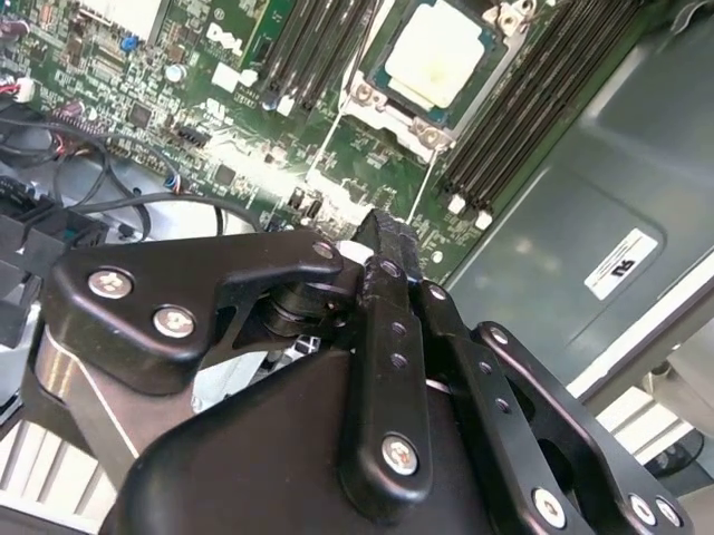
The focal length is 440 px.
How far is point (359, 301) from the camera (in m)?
0.106
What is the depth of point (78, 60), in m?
0.246
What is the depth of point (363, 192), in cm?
28.1
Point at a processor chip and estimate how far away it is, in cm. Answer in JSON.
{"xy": [437, 52], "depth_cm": 23.5}
